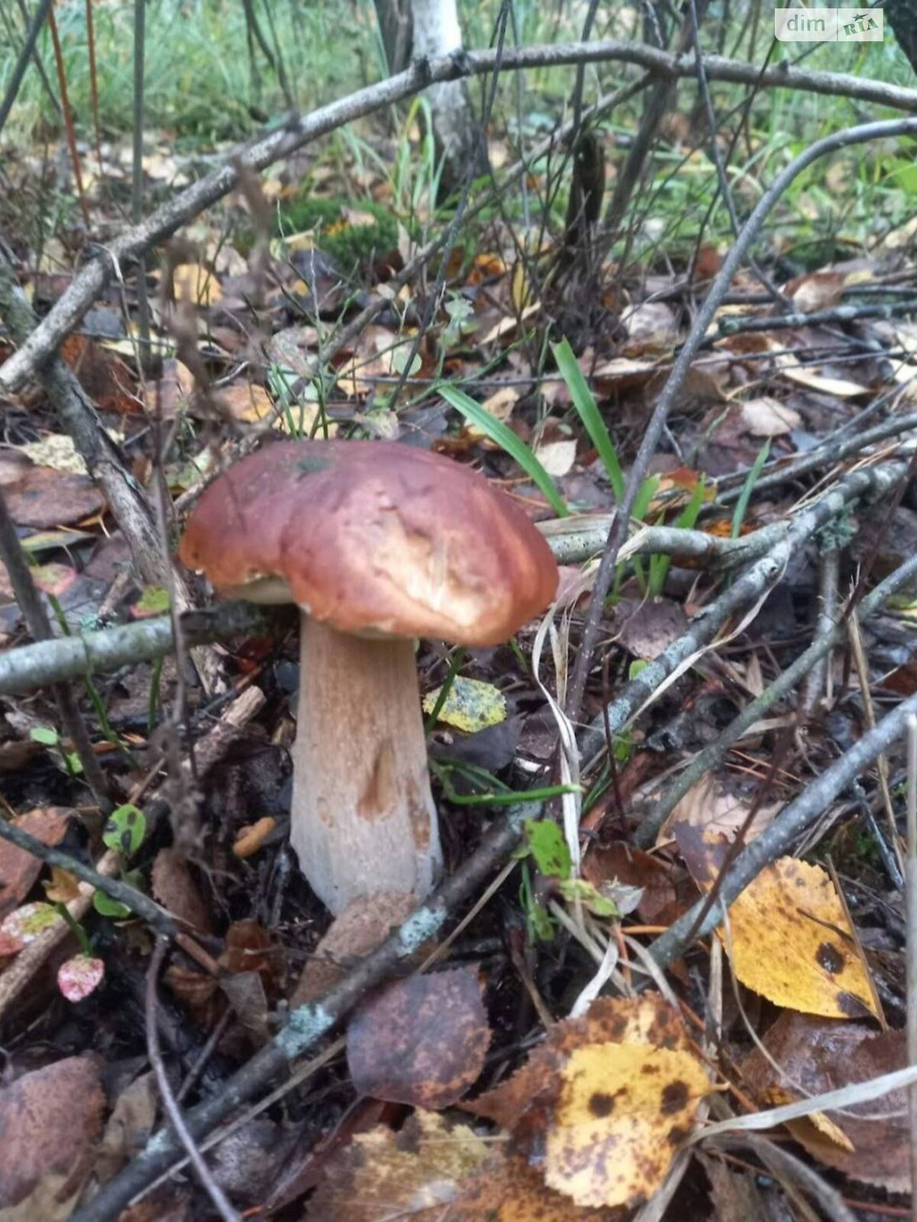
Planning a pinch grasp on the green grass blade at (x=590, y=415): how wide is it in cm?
Roughly 0.8 cm
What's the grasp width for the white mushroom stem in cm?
Roughly 3.8 cm
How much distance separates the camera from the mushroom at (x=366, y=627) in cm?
Roughly 28.8 cm
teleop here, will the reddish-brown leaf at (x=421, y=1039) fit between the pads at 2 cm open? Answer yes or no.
No
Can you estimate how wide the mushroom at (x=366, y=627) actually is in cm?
Roughly 11.3 cm
